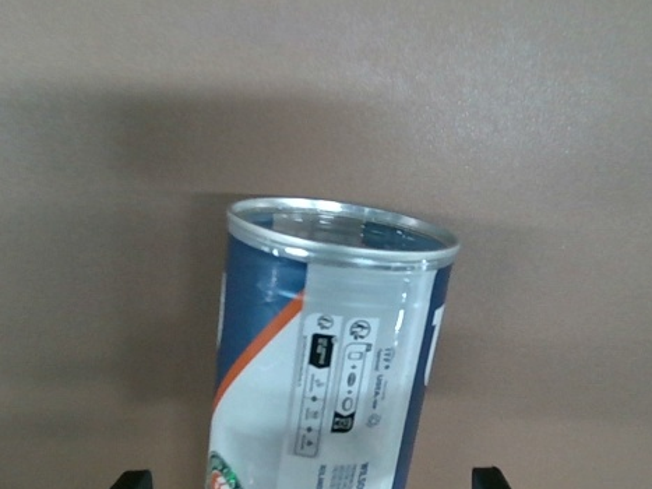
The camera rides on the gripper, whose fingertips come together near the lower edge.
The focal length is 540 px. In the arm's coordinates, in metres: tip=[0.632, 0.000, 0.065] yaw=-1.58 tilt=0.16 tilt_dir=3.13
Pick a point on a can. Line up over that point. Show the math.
Can: at (332, 308)
Where the gripper would land: (314, 478)
Gap right in the picture: about 0.007 m
Gap up in the picture: about 0.059 m
Picture right, in the arm's axes = (cos(yaw), sin(yaw)) = (cos(-1.58), sin(-1.58)) = (-0.009, -1.000)
Picture up, in the arm's axes = (-sin(yaw), cos(yaw)) = (1.000, -0.009)
Move = gap right * picture right + gap up * picture up = 0.007 * (-0.009, -1.000) + 0.059 * (1.000, -0.009) = (0.059, -0.008) m
New position = tip + move = (0.632, 0.000) + (0.059, -0.008) = (0.691, -0.008) m
Distance to move = sqrt(0.059^2 + (-0.008)^2) = 0.060 m
Already lined up (within 0.02 m)? 0.060 >= 0.02, so no
